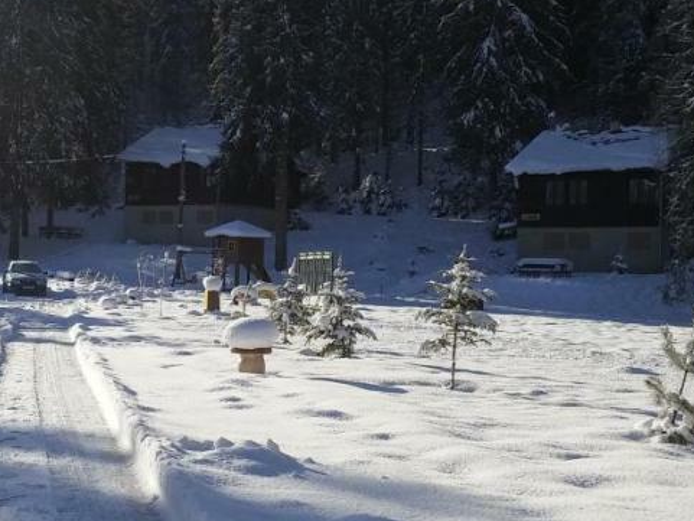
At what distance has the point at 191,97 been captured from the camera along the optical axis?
233 feet

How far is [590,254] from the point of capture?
4572 cm

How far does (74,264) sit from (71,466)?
4310 centimetres

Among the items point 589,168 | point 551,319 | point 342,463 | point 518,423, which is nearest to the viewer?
point 342,463

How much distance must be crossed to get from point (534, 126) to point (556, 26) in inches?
201

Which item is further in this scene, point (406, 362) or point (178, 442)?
point (406, 362)

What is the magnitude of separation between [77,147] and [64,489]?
162 ft

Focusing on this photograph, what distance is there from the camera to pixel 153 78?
70066 millimetres

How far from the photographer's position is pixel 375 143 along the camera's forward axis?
62.8m

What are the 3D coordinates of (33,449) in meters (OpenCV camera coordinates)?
(-2.76, 1.67, 9.50)

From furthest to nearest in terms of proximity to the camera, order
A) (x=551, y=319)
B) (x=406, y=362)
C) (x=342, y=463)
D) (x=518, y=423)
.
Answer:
(x=551, y=319) → (x=406, y=362) → (x=518, y=423) → (x=342, y=463)

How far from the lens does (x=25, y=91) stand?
1964 inches

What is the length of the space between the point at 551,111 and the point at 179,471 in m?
47.8

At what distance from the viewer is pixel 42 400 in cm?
1268

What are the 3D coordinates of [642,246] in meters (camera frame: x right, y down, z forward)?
(11.56, -0.61, 45.52)

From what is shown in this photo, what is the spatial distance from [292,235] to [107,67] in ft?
52.2

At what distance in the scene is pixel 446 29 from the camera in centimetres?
4940

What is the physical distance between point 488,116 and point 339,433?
1534 inches

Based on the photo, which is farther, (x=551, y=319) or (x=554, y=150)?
(x=554, y=150)

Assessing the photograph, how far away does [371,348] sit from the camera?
20568mm

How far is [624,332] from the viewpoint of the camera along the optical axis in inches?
1090

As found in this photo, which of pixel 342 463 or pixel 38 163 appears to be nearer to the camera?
pixel 342 463

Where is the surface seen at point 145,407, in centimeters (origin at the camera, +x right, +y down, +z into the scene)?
(-218, 158, 1170)
